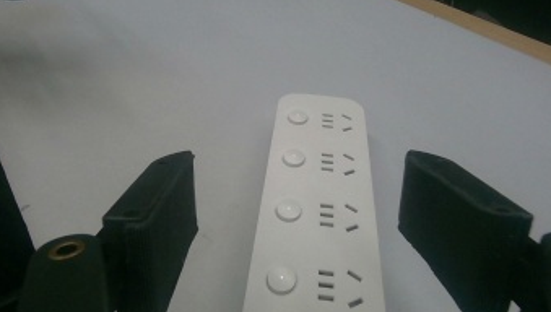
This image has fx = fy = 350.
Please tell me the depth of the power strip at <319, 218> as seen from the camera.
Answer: About 202 millimeters
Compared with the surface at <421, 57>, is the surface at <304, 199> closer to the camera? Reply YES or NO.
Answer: YES
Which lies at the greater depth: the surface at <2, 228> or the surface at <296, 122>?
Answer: The surface at <2, 228>
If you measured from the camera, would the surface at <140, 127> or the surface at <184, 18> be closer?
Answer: The surface at <140, 127>
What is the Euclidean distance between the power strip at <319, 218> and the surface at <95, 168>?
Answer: About 171 millimeters
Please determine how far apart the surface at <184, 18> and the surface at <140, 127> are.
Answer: About 202 millimeters
